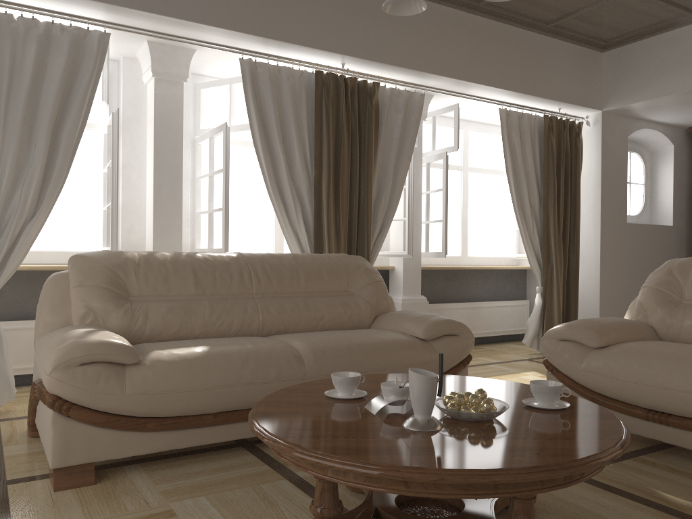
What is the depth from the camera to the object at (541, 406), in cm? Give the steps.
Edges: (522, 402), (570, 405)
Real size across the view ≈ 15.7 cm
Apparent size = √((570 - 522)² + (405 - 402)²) = 48 px
Focal length ≈ 600 px
Depth = focal length · real size / apparent size = 600 · 15.7 / 48 = 196.2 cm
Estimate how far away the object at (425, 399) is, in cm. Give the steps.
Edges: (428, 370), (422, 431)
Real size across the view ≈ 17.7 cm
Apparent size = √((428 - 422)² + (431 - 370)²) = 61 px
Depth = focal length · real size / apparent size = 600 · 17.7 / 61 = 174.1 cm
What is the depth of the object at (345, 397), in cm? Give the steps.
Edges: (324, 393), (367, 394)
Real size across the view ≈ 14.8 cm
Apparent size = √((367 - 324)² + (394 - 393)²) = 43 px
Depth = focal length · real size / apparent size = 600 · 14.8 / 43 = 206.5 cm
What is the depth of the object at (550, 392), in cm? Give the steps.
Edges: (531, 391), (570, 391)
Real size across the view ≈ 12.8 cm
Apparent size = 570 - 531 = 39 px
Depth = focal length · real size / apparent size = 600 · 12.8 / 39 = 196.9 cm
